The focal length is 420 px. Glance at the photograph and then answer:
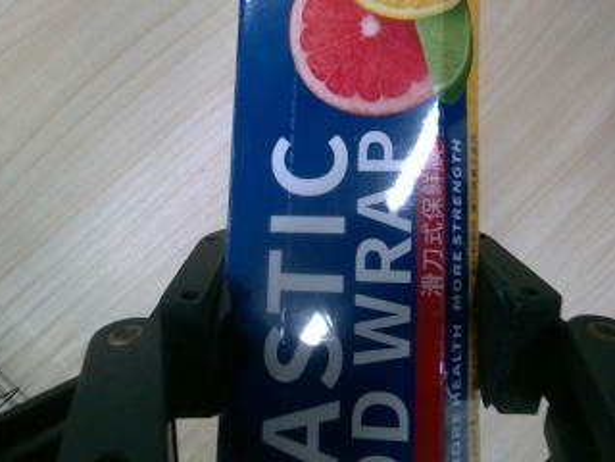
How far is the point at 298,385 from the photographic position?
79mm

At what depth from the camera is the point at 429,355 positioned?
7.7 centimetres

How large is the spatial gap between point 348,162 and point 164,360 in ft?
0.16

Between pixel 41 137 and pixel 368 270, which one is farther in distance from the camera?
pixel 41 137

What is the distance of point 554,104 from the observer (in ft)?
0.89

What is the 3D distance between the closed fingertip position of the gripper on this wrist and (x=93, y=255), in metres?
0.19

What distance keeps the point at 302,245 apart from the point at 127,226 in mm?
194

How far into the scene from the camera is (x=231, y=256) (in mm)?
82

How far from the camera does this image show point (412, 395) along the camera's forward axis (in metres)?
0.08

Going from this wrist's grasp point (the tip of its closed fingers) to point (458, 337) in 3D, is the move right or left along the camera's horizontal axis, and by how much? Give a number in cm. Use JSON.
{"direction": "right", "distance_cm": 2.0}

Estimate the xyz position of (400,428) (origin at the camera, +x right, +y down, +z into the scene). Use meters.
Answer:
(0.017, 0.036, 0.076)

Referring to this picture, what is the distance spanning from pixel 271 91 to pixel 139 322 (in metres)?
0.05

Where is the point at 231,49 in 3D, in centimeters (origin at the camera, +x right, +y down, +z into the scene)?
(-4.5, -10.9, 24.8)

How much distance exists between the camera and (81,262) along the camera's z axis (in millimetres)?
242

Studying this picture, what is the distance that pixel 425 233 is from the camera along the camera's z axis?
7.9 cm

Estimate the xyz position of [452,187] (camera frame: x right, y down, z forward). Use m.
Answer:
(0.028, -0.008, 0.080)

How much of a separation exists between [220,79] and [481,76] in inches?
6.44

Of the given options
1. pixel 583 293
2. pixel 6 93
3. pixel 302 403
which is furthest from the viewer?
pixel 583 293

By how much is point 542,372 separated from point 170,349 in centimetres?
6.5

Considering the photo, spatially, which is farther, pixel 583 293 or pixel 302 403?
pixel 583 293

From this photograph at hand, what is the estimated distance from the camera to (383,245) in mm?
79

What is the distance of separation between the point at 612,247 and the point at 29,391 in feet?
1.23

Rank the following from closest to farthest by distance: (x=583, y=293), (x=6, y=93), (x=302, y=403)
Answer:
1. (x=302, y=403)
2. (x=6, y=93)
3. (x=583, y=293)

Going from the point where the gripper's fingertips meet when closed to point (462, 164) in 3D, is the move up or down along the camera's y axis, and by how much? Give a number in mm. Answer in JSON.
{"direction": "up", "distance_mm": 20}

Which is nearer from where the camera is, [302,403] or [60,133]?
[302,403]

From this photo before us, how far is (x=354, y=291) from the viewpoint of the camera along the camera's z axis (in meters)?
0.08

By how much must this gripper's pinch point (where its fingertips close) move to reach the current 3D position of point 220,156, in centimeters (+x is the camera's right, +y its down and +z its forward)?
(-6.0, -5.2, 13.5)
